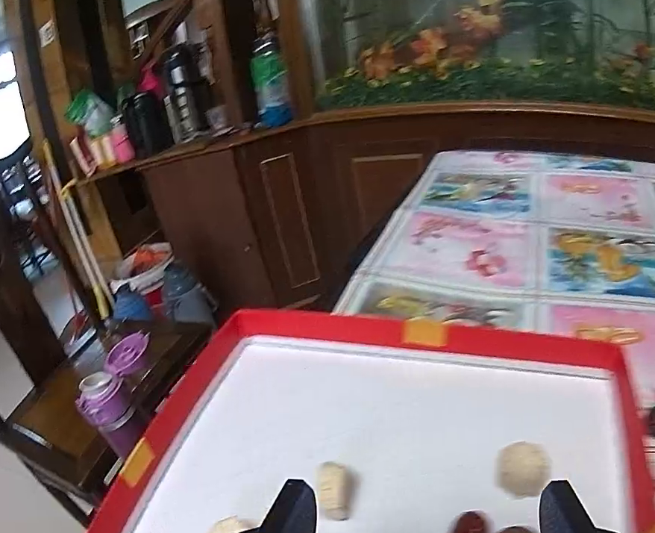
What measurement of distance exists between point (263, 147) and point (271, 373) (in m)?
1.248

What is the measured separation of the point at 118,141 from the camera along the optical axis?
1.582 metres

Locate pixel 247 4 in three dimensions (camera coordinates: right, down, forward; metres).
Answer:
(-0.326, -0.933, 1.426)

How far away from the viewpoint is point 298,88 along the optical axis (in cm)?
141.6

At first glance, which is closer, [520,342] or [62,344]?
[520,342]

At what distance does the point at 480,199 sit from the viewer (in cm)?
52.1

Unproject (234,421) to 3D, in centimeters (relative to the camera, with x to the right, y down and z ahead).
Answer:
(-5.9, 9.0, 26.5)

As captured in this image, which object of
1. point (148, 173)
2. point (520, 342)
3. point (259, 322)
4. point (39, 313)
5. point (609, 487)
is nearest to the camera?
point (609, 487)

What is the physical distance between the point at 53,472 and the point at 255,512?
671mm

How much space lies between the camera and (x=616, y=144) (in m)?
1.093

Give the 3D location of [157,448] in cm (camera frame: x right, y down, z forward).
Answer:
(-10.2, 9.6, 23.7)

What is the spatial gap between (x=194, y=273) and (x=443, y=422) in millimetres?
1623

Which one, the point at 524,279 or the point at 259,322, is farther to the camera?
the point at 524,279

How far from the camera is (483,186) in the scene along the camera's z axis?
0.556 m

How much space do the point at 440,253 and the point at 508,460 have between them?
0.252m

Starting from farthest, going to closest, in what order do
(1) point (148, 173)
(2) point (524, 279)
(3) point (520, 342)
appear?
(1) point (148, 173)
(2) point (524, 279)
(3) point (520, 342)

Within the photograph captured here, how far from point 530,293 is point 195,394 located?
0.262 meters

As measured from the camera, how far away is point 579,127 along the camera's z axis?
1119 mm

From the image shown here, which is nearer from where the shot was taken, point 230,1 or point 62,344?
point 62,344

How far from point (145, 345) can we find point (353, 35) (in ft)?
3.955

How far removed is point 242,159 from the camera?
143.5 centimetres

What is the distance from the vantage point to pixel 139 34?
1.819 meters

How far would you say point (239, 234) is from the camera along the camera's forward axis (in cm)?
156.9
